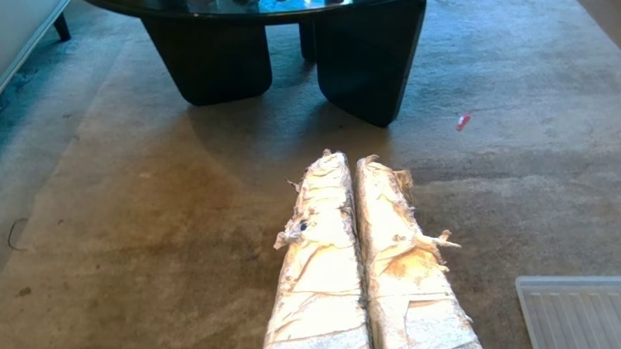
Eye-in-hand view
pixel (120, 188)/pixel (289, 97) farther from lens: pixel (289, 97)
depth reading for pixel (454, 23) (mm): 1458
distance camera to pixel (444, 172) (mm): 999
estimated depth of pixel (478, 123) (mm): 1111
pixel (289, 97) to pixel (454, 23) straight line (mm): 631
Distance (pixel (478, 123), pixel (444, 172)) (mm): 201
